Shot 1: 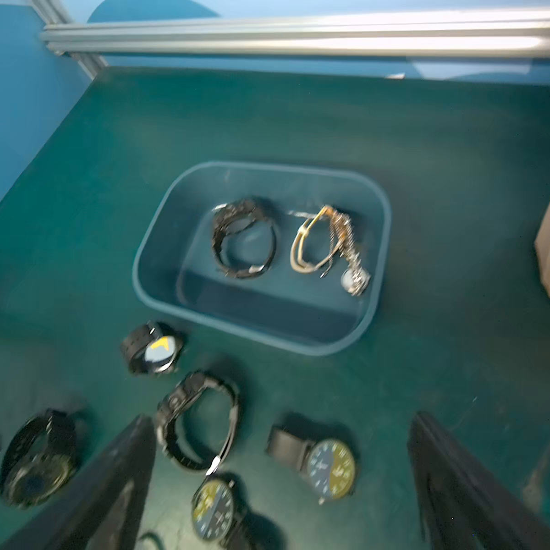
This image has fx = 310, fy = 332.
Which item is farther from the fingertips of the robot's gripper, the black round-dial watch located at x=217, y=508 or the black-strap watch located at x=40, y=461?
The black-strap watch.
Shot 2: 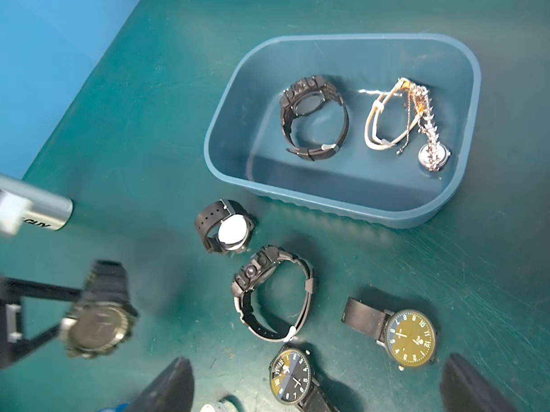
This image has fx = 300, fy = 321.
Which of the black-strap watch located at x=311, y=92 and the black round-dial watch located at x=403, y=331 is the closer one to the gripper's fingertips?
The black round-dial watch.
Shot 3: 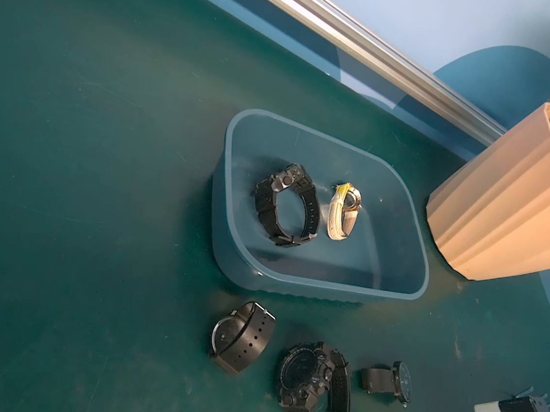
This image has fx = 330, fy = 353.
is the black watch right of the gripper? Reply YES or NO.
NO.
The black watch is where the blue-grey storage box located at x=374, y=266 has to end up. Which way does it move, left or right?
Left.
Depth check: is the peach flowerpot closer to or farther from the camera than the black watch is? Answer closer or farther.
Farther.
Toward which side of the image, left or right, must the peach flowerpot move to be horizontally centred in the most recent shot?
Left.
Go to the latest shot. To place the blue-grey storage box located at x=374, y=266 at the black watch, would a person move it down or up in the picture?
Down.
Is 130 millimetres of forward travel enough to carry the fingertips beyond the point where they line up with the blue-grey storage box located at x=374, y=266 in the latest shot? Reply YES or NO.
NO.
